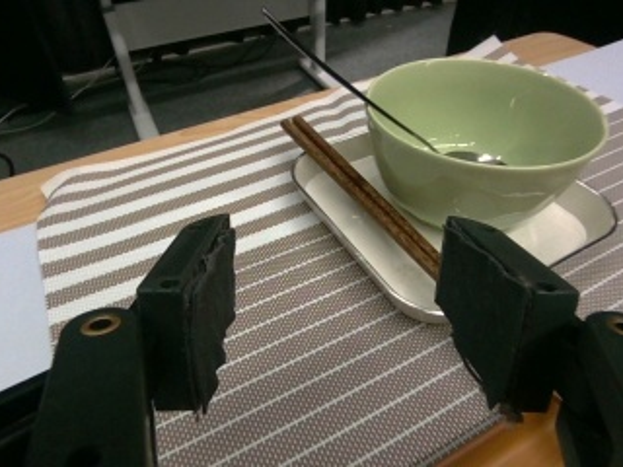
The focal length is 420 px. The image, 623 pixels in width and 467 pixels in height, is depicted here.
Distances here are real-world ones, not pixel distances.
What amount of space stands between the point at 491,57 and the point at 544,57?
57mm

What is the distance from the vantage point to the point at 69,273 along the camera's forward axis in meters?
0.233

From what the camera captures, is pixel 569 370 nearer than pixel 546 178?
Yes

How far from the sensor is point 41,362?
0.195 meters

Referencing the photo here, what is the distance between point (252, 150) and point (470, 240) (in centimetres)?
25.0

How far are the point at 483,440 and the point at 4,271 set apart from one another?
258 mm

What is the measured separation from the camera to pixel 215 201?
27.8 centimetres

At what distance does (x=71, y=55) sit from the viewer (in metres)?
1.547

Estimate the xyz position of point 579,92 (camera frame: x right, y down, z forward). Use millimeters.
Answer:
(147, -78, 236)

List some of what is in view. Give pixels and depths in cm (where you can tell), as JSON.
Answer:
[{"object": "green bowl", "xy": [487, 137], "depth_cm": 28.1}, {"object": "spoon", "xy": [343, 82]}, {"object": "small white plate", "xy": [567, 228], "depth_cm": 25.4}, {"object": "chopsticks", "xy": [363, 195], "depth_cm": 24.2}]

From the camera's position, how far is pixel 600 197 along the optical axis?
0.249m

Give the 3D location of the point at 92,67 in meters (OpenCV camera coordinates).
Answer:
(-0.882, -0.670, 1.663)

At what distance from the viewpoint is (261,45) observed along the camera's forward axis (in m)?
1.988

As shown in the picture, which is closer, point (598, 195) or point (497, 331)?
point (497, 331)

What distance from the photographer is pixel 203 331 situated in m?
0.077

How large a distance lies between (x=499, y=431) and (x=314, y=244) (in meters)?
0.131

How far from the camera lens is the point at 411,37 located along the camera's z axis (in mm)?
2035

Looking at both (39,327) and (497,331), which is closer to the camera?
(497,331)
